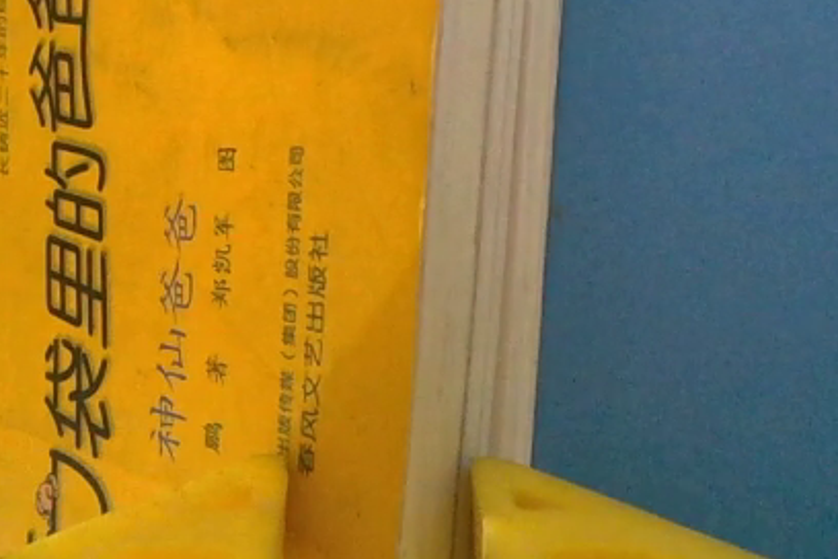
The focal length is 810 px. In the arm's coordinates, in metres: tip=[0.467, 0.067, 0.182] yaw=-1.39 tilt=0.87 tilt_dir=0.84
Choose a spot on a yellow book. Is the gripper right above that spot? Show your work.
Yellow book: at (138, 161)
Spot straight below the gripper: (389, 496)
Error right in the picture ≈ -0.030 m
Error up in the picture ≈ 0.041 m
Picture right, in the arm's axes = (cos(yaw), sin(yaw)) = (cos(-1.39), sin(-1.39)) = (0.180, -0.984)
Picture up, in the arm's axes = (-sin(yaw), cos(yaw)) = (0.984, 0.180)
Move = error right × picture right + error up × picture up = -0.030 × (0.180, -0.984) + 0.041 × (0.984, 0.180) = (0.035, 0.037) m
Target = tip + move = (0.467, 0.067) + (0.035, 0.037) = (0.502, 0.104) m
Length of the move = √(0.035² + 0.037²) = 0.051 m
Lined up (within 0.02 m)? 0.051 ≥ 0.02, so no
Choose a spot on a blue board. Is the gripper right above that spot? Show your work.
Blue board: at (791, 323)
Spot straight below the gripper: (389, 496)
Error right in the picture ≈ 0.041 m
Error up in the picture ≈ 0.019 m
Picture right, in the arm's axes = (cos(yaw), sin(yaw)) = (cos(-1.39), sin(-1.39)) = (0.180, -0.984)
Picture up, in the arm's axes = (-sin(yaw), cos(yaw)) = (0.984, 0.180)
Move = error right × picture right + error up × picture up = 0.041 × (0.180, -0.984) + 0.019 × (0.984, 0.180) = (0.026, -0.037) m
Target = tip + move = (0.467, 0.067) + (0.026, -0.037) = (0.493, 0.030) m
Length of the move = √(0.026² + (-0.037)²) = 0.045 m
Lined up (within 0.02 m)? 0.045 ≥ 0.02, so no
